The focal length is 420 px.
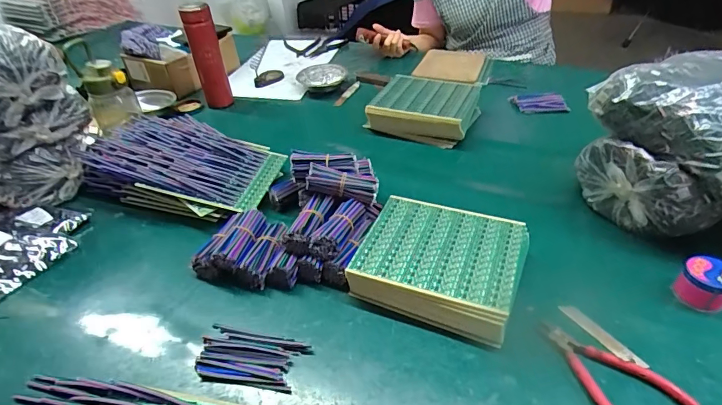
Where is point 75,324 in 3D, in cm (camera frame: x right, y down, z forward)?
(-35.3, 15.1, 51.9)

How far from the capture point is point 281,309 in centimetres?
52.9

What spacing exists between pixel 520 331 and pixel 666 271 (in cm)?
23.0

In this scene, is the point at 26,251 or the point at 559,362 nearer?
the point at 559,362

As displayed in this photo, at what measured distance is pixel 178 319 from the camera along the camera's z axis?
0.526 meters

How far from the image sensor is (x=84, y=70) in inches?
31.77

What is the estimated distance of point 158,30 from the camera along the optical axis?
1108 millimetres

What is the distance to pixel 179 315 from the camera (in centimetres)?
53.0

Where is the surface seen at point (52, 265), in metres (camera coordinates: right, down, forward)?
(-0.444, 0.091, 0.606)

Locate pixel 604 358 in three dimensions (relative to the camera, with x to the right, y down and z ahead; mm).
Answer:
(260, 167, 445)

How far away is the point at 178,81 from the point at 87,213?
515mm

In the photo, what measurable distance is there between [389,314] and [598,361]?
0.233 m

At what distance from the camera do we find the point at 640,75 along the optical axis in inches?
21.00

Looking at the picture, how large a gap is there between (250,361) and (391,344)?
0.161 metres

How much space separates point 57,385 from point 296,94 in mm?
794

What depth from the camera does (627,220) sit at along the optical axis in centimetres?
59.5

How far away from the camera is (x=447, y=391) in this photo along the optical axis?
0.435 m

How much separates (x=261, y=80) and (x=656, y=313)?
966mm

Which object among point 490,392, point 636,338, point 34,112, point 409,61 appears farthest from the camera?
point 409,61

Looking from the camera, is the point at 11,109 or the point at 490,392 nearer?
the point at 490,392

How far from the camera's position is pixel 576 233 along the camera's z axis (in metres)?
0.627

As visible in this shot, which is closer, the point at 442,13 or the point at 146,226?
the point at 146,226

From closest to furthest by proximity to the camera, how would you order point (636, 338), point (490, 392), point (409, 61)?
point (490, 392) → point (636, 338) → point (409, 61)
